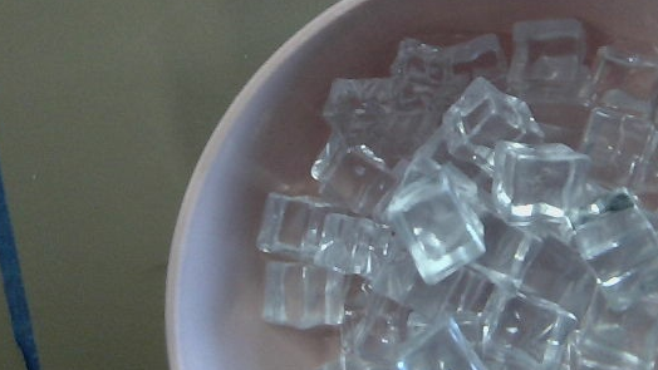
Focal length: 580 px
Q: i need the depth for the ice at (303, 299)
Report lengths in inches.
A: 8.2 inches
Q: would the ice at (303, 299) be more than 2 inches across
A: no
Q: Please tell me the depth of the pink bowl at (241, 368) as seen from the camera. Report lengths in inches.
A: 7.5 inches
